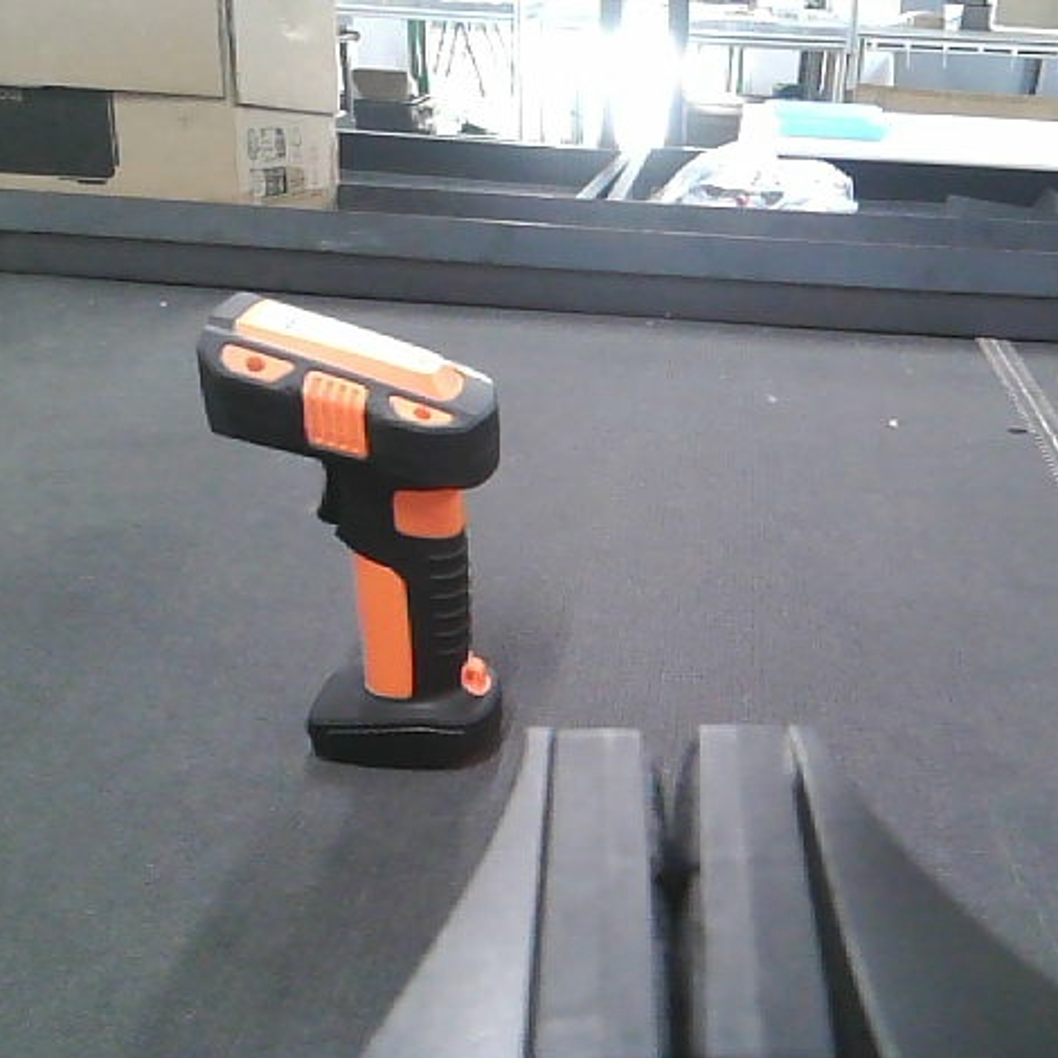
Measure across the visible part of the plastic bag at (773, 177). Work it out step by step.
True size ≈ 26.7 cm
Endpoints: (677, 172), (850, 181)
Size in the image = √((850 - 677)² + (181 - 172)²) = 173 px
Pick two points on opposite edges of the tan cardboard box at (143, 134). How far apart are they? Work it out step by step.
True size ≈ 8.6 cm
Endpoints: (139, 194), (146, 95)
Size in the image = √((146 - 139)² + (194 - 95)²) = 99 px
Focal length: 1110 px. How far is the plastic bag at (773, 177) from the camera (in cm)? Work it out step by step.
Distance from the camera = focal length × true size / size in the image = 1110 × 26.7 / 173 = 171.3 cm
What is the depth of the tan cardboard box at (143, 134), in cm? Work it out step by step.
Distance from the camera = focal length × true size / size in the image = 1110 × 8.6 / 99 = 96.4 cm
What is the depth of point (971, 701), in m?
0.516
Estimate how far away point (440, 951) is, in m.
0.082
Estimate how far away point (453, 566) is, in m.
0.436
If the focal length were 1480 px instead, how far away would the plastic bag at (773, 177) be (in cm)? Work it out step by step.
Distance from the camera = focal length × true size / size in the image = 1480 × 26.7 / 173 = 228.4 cm
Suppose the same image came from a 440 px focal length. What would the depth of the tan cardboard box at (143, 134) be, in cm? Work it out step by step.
Distance from the camera = focal length × true size / size in the image = 440 × 8.6 / 99 = 38.2 cm
